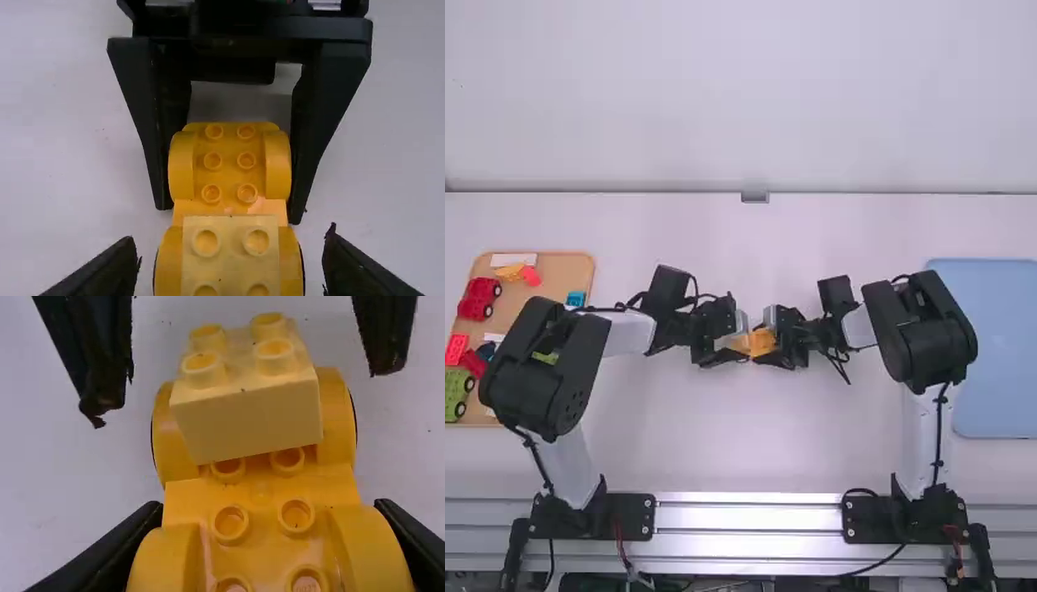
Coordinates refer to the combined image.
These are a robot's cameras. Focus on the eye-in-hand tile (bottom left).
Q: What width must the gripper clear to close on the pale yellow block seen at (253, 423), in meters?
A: 0.034 meters
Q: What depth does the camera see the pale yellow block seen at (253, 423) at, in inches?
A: 3.1 inches
